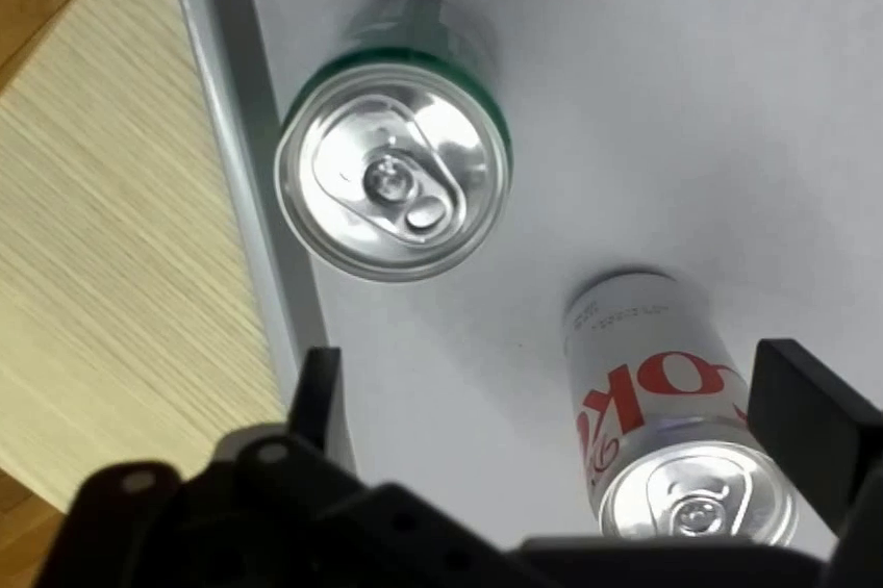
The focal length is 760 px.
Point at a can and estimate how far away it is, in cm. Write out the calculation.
Location: (395, 162)
Edge pixels: (309, 80), (500, 211)
Span in the image = sqrt((500 - 309)^2 + (211 - 80)^2) = 232 px
Actual span ≈ 5.2 cm
Distance from the camera = focal length * actual span / span in the image = 760 * 5.2 / 232 = 17.0 cm
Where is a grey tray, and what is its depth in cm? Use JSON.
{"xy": [779, 90], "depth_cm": 25.7}
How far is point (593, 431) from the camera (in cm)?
23.3
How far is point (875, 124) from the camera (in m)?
0.259
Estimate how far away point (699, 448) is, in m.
0.202
